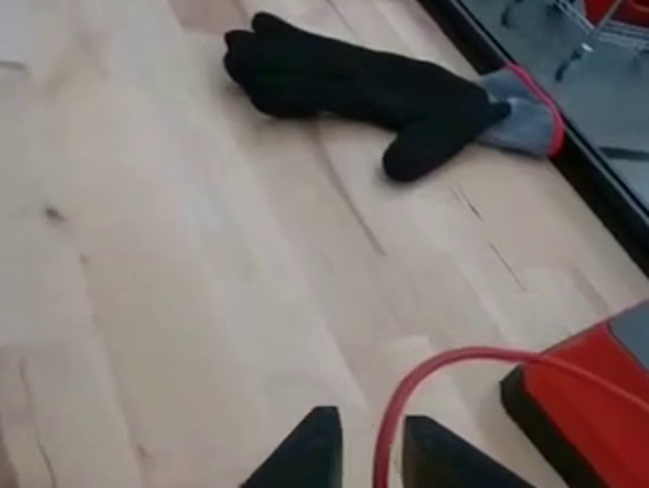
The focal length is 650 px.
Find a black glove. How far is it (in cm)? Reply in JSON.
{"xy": [303, 74], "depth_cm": 34.2}
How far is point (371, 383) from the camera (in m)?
0.25
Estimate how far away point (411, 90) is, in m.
0.38
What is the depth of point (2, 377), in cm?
19.6
